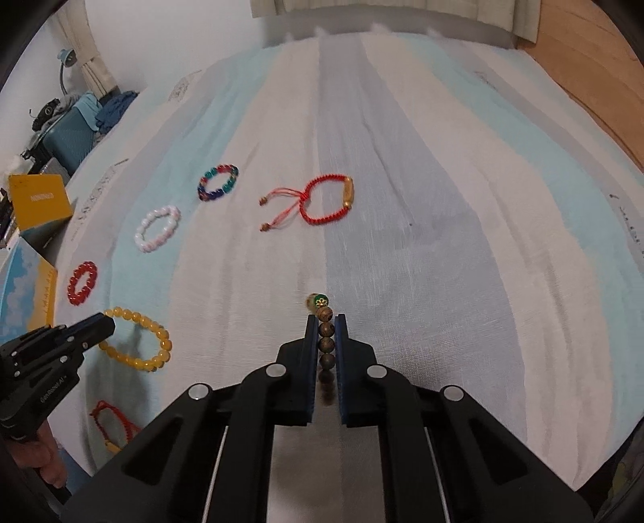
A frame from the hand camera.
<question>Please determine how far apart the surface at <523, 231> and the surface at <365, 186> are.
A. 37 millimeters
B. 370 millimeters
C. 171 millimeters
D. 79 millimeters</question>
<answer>C</answer>
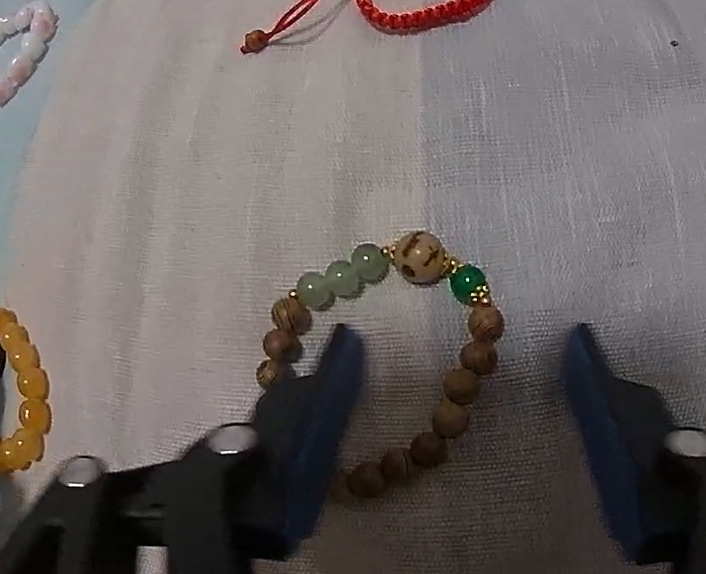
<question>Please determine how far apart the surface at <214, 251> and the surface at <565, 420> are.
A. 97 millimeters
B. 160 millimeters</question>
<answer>A</answer>
